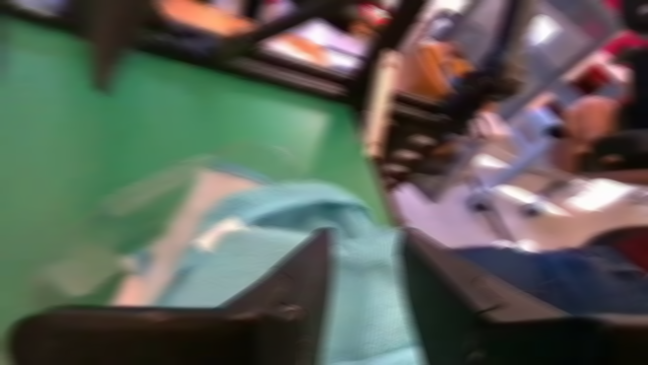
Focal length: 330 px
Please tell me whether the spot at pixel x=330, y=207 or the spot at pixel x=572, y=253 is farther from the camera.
The spot at pixel x=572, y=253

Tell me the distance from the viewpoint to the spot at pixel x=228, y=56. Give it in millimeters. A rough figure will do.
444 millimeters

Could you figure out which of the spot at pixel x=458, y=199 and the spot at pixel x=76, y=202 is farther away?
The spot at pixel x=458, y=199

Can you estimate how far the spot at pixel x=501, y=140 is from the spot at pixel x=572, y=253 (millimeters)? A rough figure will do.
409 millimeters

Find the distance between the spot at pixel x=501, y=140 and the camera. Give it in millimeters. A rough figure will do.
908 millimeters

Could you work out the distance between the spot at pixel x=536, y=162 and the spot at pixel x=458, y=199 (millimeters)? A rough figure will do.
499 millimeters

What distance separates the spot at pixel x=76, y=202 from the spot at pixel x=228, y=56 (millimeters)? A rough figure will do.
267 millimeters

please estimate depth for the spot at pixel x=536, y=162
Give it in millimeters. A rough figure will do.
1976 millimeters

